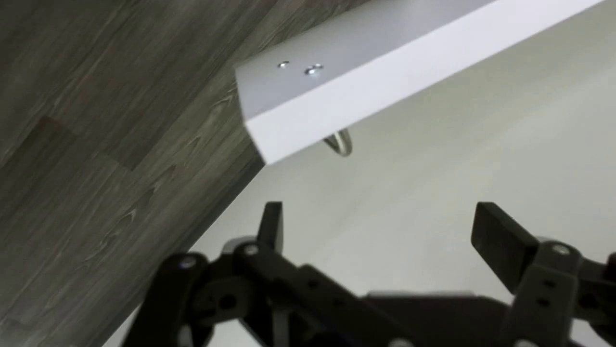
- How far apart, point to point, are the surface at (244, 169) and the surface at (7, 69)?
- 64.0 cm
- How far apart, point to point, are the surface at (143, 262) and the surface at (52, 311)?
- 32.3 cm
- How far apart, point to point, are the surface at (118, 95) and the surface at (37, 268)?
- 60.0 cm
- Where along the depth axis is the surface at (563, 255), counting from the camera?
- 11.2 cm
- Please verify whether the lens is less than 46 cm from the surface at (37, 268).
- No
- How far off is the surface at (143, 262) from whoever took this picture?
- 117.5 cm
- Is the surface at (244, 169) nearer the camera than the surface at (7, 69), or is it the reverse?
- The surface at (7, 69)
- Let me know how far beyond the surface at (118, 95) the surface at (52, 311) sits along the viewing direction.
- 20.1 cm
